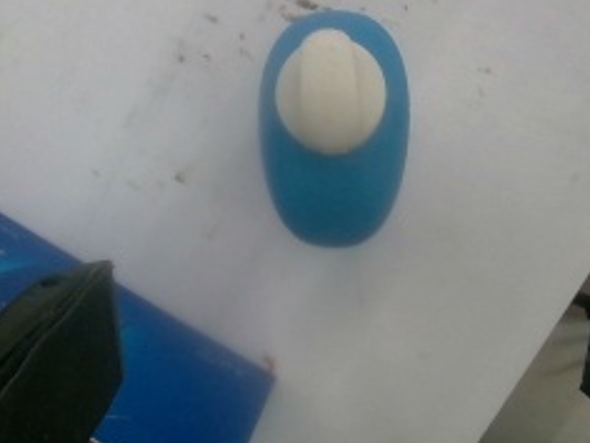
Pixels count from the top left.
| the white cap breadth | 1.3 in |
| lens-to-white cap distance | 6.1 in |
